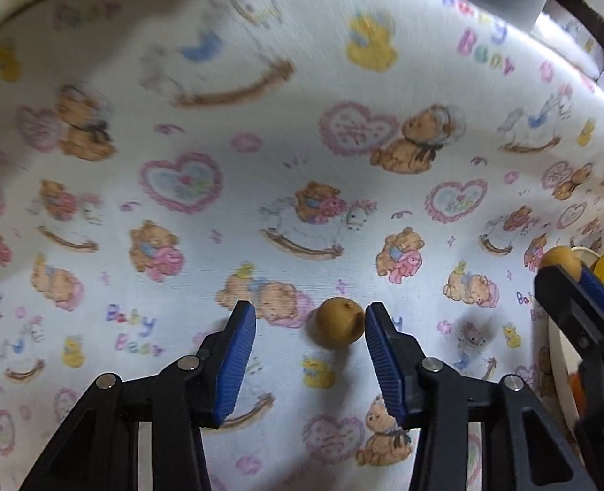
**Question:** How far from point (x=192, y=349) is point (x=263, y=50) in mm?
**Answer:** They're about 130 mm apart.

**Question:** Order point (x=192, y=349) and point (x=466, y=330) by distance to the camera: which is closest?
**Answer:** That would be point (x=192, y=349).

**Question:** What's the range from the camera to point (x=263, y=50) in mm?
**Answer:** 69 mm or so.

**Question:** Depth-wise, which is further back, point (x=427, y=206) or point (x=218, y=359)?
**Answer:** Point (x=427, y=206) is the more distant one.

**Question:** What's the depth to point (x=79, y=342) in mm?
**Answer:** Approximately 117 mm.

